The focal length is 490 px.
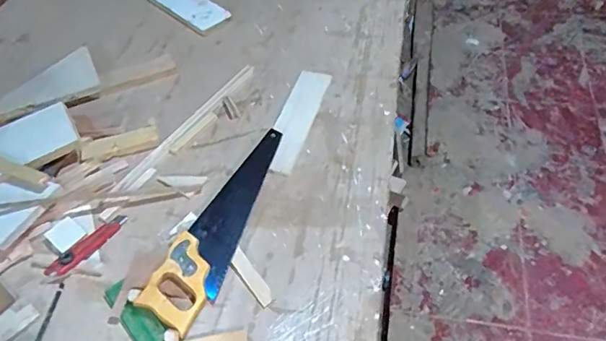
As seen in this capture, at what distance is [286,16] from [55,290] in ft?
2.75

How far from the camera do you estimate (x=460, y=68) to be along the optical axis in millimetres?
2027

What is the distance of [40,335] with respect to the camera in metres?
0.74

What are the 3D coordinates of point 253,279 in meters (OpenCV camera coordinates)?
(-0.078, 0.174, 0.774)

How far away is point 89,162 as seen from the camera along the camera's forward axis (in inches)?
37.48

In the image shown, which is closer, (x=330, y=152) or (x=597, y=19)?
(x=330, y=152)

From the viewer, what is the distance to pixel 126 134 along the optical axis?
100.3 centimetres

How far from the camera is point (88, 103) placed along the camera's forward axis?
3.526 feet

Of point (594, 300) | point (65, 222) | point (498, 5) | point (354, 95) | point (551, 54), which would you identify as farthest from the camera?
point (498, 5)

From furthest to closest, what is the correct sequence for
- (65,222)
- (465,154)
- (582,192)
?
(465,154)
(582,192)
(65,222)

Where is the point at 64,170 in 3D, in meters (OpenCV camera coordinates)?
(-0.462, -0.001, 0.944)

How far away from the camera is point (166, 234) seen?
2.752ft

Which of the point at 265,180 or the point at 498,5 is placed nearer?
the point at 265,180

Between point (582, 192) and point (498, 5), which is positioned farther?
point (498, 5)

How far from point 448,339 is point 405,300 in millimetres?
151

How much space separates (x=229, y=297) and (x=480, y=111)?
1.41 m

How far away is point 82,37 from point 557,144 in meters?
1.58

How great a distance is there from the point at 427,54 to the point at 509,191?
0.81 meters

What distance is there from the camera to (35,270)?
32.15 inches

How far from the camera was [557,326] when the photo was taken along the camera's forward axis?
50.57 inches

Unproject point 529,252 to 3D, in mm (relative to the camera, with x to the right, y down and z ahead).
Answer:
(666, 240, 1430)

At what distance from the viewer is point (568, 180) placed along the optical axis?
1.59m

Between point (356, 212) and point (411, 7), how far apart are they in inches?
71.01
